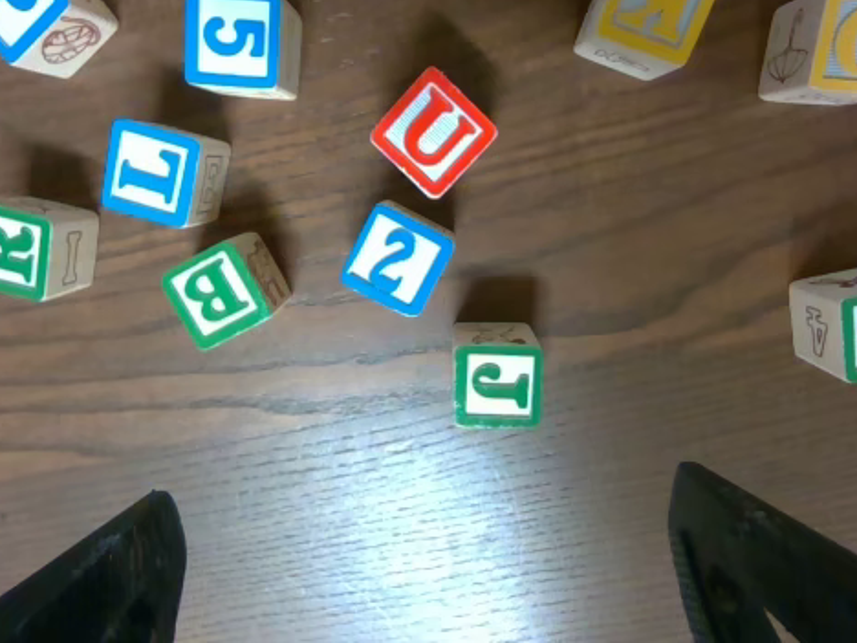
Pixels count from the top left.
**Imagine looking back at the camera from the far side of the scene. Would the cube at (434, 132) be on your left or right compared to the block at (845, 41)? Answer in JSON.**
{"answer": "right"}

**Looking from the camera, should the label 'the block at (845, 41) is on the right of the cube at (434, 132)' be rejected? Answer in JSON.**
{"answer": "no"}

